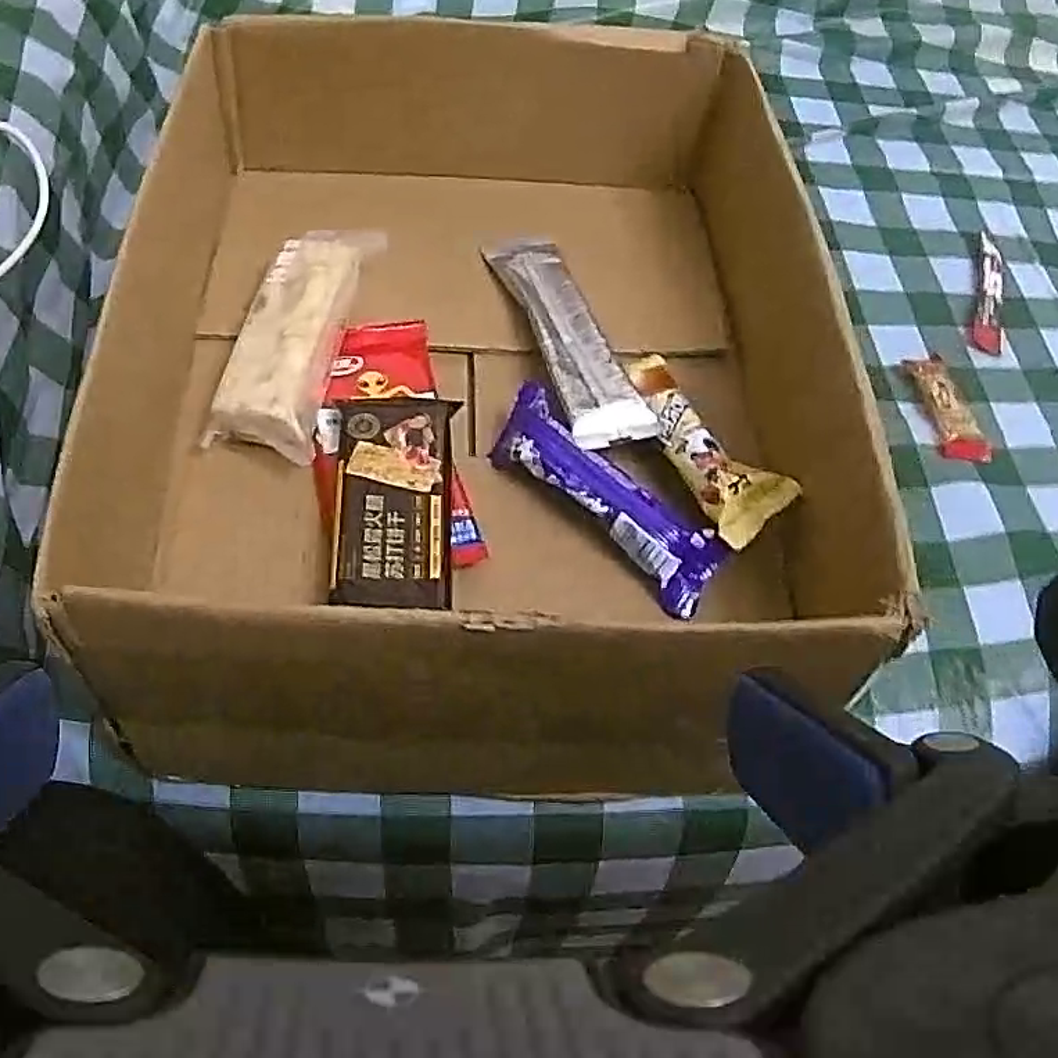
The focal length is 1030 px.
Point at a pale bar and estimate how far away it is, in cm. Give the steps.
Location: (287, 362)
Edge pixels: (244, 321), (337, 354)
Apparent span = √((337 − 244)² + (354 − 321)²) = 99 px
Physical span ≈ 4.5 cm
Distance = focal length × physical span / apparent span = 1030 × 4.5 / 99 = 46.8 cm
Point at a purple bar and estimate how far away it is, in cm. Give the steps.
Location: (603, 501)
Edge pixels: (507, 415), (706, 587)
Apparent span = √((706 − 507)² + (587 − 415)²) = 263 px
Physical span ≈ 11.1 cm
Distance = focal length × physical span / apparent span = 1030 × 11.1 / 263 = 43.5 cm
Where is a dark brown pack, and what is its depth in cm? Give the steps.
Location: (391, 505)
Edge pixels: (335, 499), (448, 504)
Apparent span = √((448 − 335)² + (504 − 499)²) = 113 px
Physical span ≈ 4.5 cm
Distance = focal length × physical span / apparent span = 1030 × 4.5 / 113 = 41.0 cm
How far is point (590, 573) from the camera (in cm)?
41.5
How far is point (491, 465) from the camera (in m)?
0.45
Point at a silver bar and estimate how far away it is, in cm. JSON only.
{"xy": [569, 345], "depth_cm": 46.9}
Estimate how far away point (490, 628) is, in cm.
29.2
